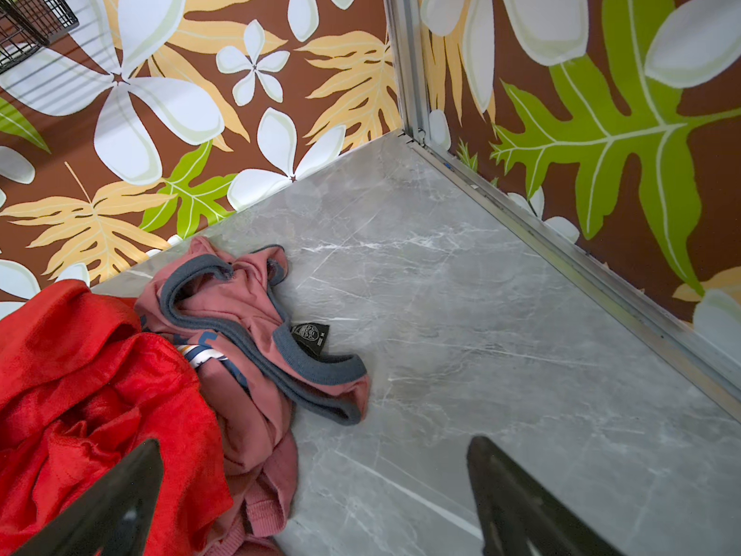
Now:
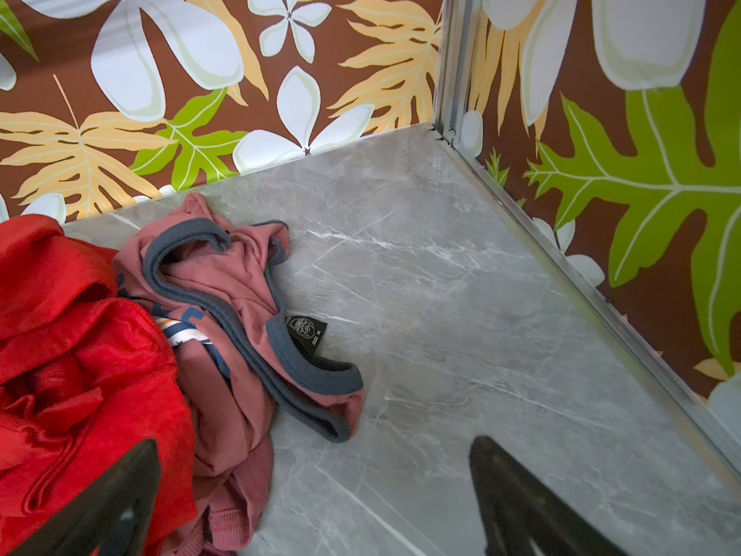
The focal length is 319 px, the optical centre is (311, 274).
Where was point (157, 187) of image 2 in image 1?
[165, 238]
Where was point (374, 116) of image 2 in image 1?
[347, 134]
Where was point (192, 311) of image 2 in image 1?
[207, 334]
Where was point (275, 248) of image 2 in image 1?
[274, 269]
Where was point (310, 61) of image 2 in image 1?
[280, 100]
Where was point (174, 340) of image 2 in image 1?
[195, 361]
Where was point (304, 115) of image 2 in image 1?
[284, 148]
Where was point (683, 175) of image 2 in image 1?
[611, 127]
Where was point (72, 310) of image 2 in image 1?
[106, 349]
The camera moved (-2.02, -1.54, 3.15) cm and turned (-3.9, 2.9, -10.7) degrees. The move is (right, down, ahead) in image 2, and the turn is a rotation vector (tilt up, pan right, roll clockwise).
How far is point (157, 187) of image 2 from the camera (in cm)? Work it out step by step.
Same point in image 1: (165, 238)
Lens distortion: small
Corrected for the turn = (165, 238) rotated by (3.9, -2.9, 10.7) degrees = (155, 186)
Parallax in x = 155 - 157 = -2 px, too small to triangulate
Depth by eye: about 51.7 cm
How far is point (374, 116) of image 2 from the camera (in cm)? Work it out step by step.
Same point in image 1: (347, 134)
Lens distortion: small, but non-square pixels can throw off triangulation
Depth by eye: about 49.5 cm
